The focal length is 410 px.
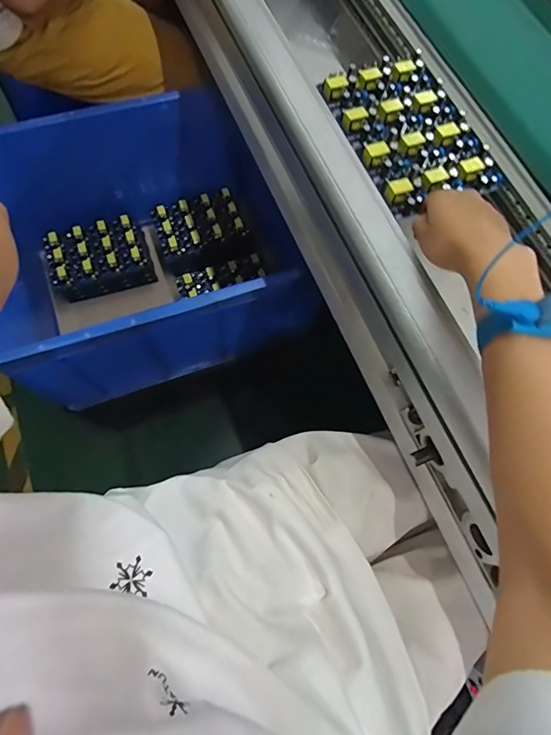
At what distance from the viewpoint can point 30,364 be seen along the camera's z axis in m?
0.57

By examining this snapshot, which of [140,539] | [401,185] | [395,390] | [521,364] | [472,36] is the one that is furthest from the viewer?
[472,36]

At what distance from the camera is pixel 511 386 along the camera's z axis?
257mm

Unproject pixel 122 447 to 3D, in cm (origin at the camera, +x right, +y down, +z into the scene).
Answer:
(-40.4, 21.1, 108.3)

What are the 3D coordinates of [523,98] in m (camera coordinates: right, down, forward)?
(0.621, -0.673, 1.029)

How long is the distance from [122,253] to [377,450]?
0.66 metres

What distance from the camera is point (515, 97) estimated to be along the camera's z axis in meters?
1.03

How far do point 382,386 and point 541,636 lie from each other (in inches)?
11.60

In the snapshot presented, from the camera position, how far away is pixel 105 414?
1.05 m

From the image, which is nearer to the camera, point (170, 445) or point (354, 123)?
point (354, 123)

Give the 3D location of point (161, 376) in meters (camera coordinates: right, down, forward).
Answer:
(-0.221, 0.018, 0.801)

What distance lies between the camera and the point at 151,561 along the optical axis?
32.8 centimetres

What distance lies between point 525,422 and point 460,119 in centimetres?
35.4

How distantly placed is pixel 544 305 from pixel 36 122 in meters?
0.79

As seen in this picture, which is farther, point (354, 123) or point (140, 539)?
point (354, 123)

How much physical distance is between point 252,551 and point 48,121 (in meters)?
0.74

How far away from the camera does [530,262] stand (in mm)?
298

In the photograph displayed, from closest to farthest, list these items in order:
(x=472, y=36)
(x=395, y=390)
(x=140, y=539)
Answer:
1. (x=140, y=539)
2. (x=395, y=390)
3. (x=472, y=36)

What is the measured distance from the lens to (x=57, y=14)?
68.0cm

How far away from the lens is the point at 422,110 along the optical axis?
1.436ft

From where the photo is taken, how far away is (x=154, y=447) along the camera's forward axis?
3.627ft

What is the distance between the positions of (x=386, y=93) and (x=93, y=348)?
491 mm

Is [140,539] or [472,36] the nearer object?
[140,539]
